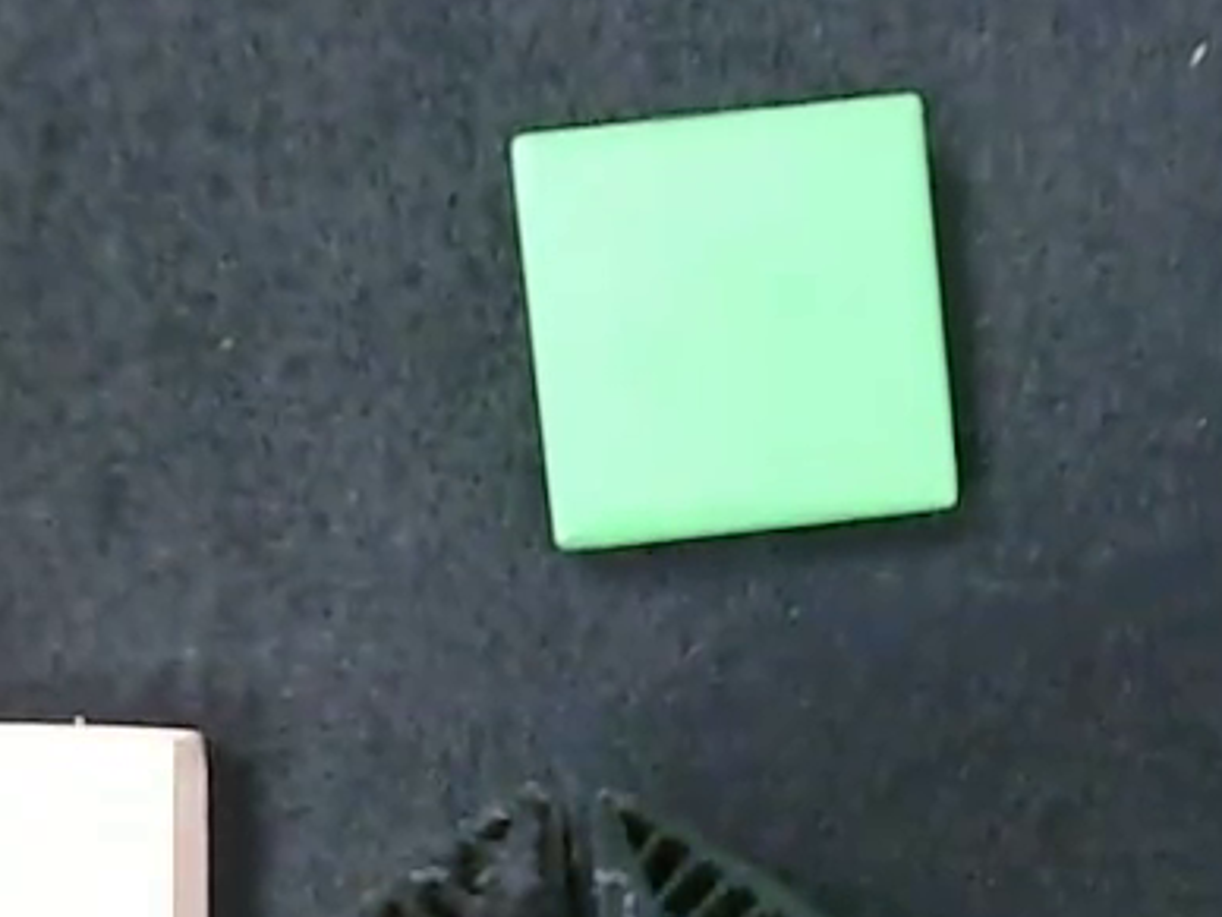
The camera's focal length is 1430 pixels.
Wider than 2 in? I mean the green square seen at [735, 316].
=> no
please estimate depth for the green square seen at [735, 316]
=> Approximately 12.5 cm.
